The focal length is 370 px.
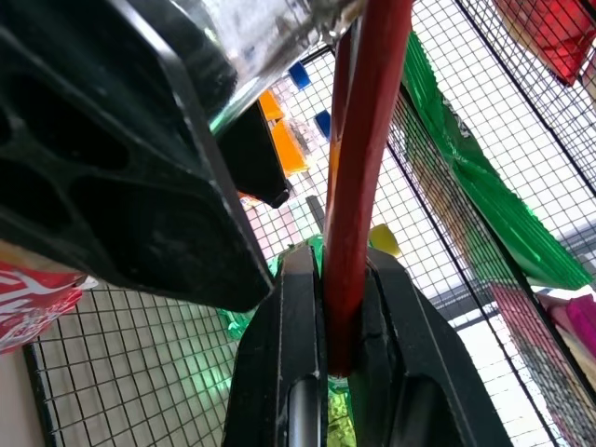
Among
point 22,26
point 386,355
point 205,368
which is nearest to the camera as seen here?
point 22,26

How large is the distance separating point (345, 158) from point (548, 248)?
166 millimetres

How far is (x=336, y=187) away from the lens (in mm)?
65

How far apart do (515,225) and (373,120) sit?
16.0 cm

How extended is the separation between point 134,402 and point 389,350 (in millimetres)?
179

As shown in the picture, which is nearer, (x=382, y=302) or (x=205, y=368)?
(x=382, y=302)

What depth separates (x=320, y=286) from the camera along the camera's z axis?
0.074m

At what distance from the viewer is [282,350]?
2.39 inches

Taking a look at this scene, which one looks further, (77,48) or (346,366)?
(346,366)

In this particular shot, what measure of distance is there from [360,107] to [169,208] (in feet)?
0.114

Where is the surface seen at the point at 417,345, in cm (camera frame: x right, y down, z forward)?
(2.1, 2.1, 6.2)

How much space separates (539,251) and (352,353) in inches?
6.12

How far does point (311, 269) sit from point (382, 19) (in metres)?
0.048

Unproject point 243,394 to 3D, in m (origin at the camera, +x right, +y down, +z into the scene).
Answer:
(-0.008, 0.027, 0.058)

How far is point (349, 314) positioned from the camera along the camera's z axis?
0.231 ft

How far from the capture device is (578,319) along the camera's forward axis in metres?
0.172

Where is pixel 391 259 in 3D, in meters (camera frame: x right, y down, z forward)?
(0.022, 0.008, 0.081)

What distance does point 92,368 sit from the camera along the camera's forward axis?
179mm

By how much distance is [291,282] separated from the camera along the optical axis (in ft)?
0.240

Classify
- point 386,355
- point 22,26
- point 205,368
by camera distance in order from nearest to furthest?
point 22,26 < point 386,355 < point 205,368

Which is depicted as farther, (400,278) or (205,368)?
(205,368)

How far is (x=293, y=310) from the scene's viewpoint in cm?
6.7

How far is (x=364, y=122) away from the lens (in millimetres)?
61
